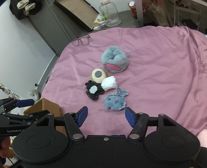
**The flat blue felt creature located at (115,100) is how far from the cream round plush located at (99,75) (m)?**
About 0.114 metres, straight-line.

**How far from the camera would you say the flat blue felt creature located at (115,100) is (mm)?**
Looks like 252 millimetres.

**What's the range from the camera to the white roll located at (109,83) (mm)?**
It's roughly 286 millimetres from the lens.

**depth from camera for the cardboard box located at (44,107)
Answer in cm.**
Close to 24.6 centimetres.

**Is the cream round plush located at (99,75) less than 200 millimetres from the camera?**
nope

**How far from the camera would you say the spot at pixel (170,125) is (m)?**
About 0.069 metres from the camera.

